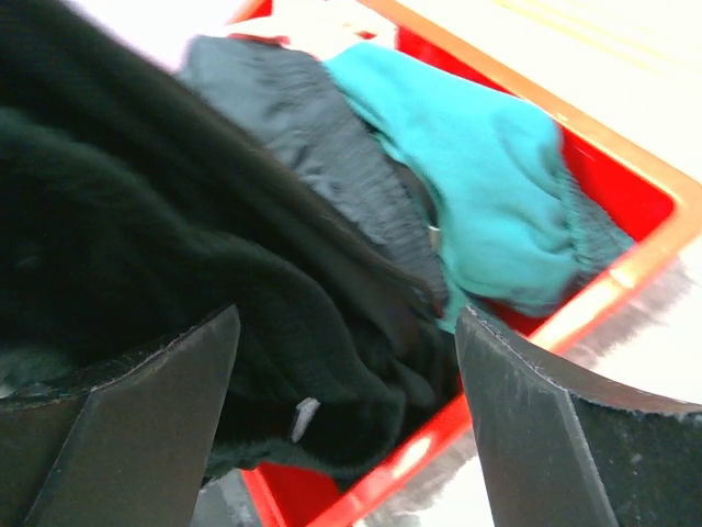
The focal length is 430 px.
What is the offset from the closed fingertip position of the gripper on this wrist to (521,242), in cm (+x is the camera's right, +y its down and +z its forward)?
(9.3, -2.9, 8.4)

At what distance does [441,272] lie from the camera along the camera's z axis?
27.8cm

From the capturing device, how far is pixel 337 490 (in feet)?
0.908

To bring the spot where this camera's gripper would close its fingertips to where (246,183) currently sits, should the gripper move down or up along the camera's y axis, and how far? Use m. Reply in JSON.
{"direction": "up", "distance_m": 0.042}

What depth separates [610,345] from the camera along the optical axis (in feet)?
0.868

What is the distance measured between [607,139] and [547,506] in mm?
210

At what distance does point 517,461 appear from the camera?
0.091 m

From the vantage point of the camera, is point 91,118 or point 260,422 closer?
point 91,118

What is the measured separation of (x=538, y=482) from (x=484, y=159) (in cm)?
18.5

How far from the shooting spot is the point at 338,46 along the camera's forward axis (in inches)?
14.32

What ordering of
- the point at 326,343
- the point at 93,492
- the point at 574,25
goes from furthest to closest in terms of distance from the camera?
the point at 574,25, the point at 326,343, the point at 93,492

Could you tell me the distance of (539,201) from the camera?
0.231 m

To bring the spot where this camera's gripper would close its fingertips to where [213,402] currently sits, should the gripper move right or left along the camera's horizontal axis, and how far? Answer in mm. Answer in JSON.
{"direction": "left", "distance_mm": 38}

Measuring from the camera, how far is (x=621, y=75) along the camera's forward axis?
316 mm

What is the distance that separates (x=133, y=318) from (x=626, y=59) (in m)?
0.357

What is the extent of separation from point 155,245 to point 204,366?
3.7cm

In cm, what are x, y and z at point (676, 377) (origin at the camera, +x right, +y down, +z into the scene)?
(18.2, 6.6, 24.5)

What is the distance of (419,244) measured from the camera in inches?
10.92

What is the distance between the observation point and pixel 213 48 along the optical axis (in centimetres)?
33.7

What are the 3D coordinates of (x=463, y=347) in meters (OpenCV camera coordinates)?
(0.034, 0.028, 0.140)

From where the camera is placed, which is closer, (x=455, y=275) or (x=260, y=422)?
(x=260, y=422)

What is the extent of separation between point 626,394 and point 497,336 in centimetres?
3.8

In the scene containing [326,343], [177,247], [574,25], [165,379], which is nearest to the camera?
[165,379]

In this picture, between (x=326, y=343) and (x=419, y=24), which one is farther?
(x=419, y=24)

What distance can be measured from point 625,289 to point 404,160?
0.151m

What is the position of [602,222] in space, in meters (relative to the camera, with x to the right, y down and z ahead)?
(0.143, -0.023, 0.251)

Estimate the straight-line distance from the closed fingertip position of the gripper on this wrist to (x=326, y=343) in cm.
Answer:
1.6
